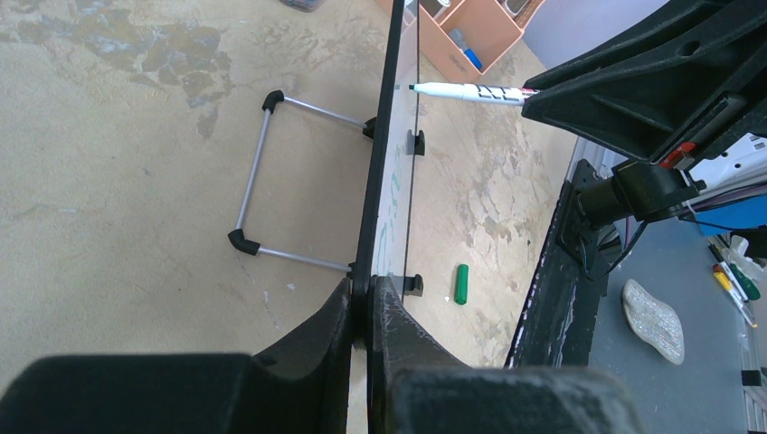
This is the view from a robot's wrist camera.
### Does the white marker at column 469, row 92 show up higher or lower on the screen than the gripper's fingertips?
higher

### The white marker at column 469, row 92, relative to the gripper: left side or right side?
right

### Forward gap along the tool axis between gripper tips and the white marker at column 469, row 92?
roughly 12.9 centimetres

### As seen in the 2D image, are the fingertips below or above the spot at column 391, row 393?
above

